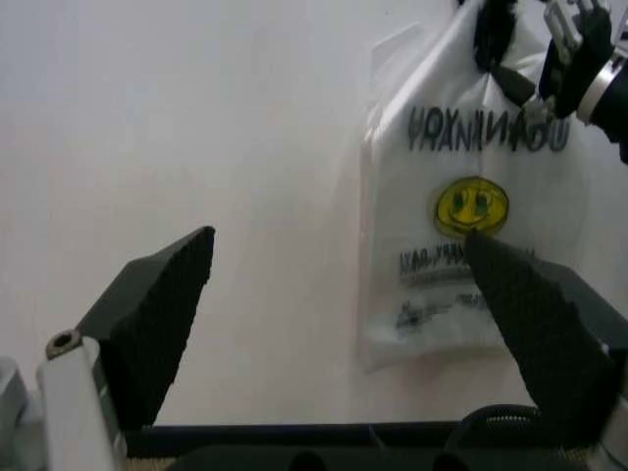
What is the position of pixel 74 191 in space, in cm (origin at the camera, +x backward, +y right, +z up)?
(-45.4, -34.5, 4.8)

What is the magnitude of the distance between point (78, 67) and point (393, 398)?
0.61m

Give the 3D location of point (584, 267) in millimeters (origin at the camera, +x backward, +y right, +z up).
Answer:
(-521, 447, -39)

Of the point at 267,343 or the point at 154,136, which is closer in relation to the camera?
the point at 154,136

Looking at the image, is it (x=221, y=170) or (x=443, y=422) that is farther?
(x=443, y=422)

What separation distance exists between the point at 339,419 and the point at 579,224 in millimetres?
441

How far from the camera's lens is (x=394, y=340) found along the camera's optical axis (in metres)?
0.46

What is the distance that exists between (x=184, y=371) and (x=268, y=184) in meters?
0.28

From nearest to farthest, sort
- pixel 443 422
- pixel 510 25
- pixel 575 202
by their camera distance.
pixel 510 25 < pixel 575 202 < pixel 443 422

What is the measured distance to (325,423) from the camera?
1.875 feet

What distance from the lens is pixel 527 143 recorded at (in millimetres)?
429

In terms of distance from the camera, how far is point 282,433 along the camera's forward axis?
567 mm

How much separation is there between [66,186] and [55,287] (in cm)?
12.9

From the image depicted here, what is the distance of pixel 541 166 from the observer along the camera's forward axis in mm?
435

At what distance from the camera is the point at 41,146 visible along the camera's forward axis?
1.434 feet

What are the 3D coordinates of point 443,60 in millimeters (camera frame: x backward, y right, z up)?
(-396, 162, 164)

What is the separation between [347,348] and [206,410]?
261mm

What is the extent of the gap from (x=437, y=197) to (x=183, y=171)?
1.180ft

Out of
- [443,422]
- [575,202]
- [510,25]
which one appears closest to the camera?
[510,25]

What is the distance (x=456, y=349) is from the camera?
49.0 centimetres

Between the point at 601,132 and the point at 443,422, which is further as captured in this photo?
the point at 443,422

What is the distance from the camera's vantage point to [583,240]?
510 millimetres

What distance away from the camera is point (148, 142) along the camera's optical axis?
441mm
